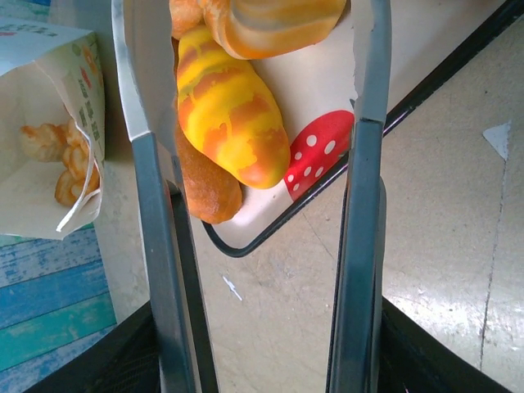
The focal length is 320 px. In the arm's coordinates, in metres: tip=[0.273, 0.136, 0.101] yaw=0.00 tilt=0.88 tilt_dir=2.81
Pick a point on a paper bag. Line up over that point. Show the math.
Paper bag: pixel (83, 86)
Going straight down, the gripper lands at: (267, 303)
Gap right in the picture ≈ -0.338 m
Gap up in the picture ≈ 0.091 m
Picture right, in the arm's axes = (cos(yaw), sin(yaw)) = (cos(0.00), sin(0.00)) = (1.000, 0.000)
Picture up, in the arm's axes = (-sin(yaw), cos(yaw)) = (0.000, 1.000)
Move = gap right * picture right + gap up * picture up = -0.338 * (1.000, 0.000) + 0.091 * (0.000, 1.000) = (-0.338, 0.091) m
New position = tip + move = (0.273, 0.136) + (-0.338, 0.091) = (-0.065, 0.227) m
Length of the move = sqrt((-0.338)^2 + 0.091^2) = 0.350 m
Lined up already (within 0.02 m)? 0.350 >= 0.02, so no
